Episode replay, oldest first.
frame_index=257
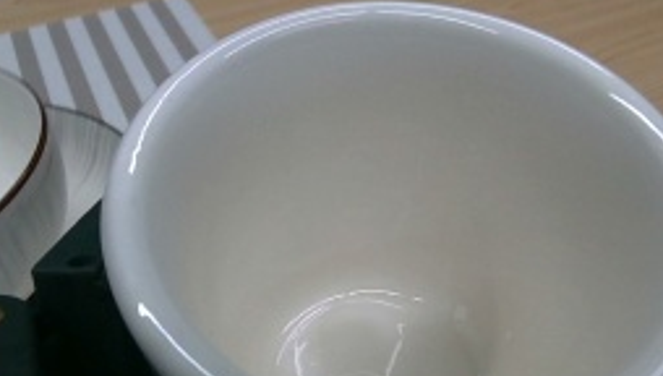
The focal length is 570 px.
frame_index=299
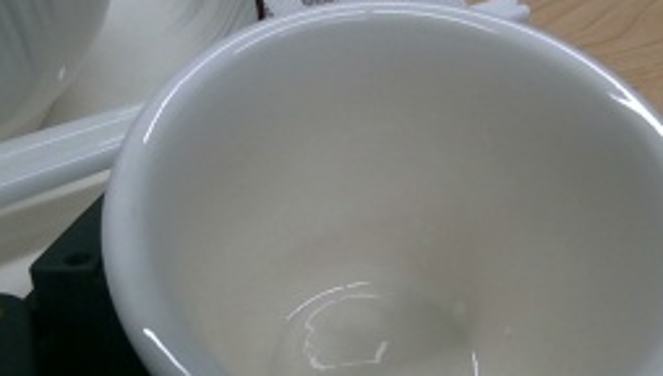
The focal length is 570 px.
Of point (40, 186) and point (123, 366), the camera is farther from point (40, 186).
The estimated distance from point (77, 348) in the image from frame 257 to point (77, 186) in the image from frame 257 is 189 mm.
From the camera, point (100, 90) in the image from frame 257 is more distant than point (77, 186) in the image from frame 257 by 77 mm.
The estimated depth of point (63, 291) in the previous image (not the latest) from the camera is 73 mm.
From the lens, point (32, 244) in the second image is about 128 mm away.
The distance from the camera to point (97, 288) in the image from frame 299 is 72 mm.
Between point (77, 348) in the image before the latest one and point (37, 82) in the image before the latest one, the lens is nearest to point (77, 348) in the image before the latest one.
